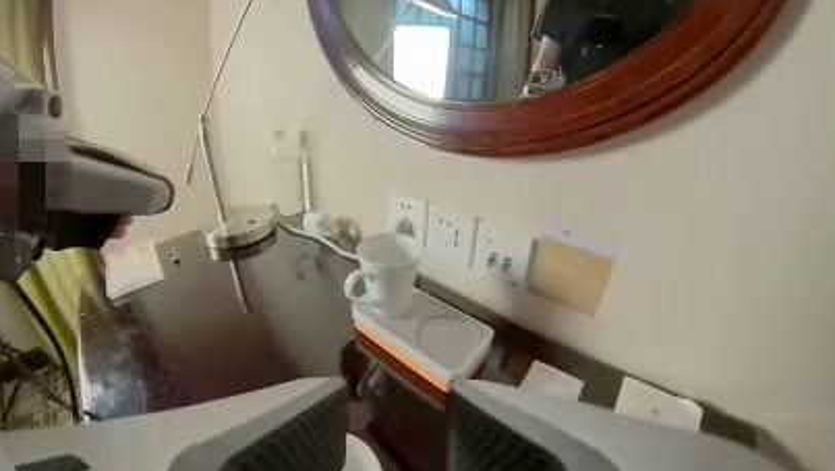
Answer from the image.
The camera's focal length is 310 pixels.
The real width of the white cup located at column 384, row 279 is roughly 7.3 cm.
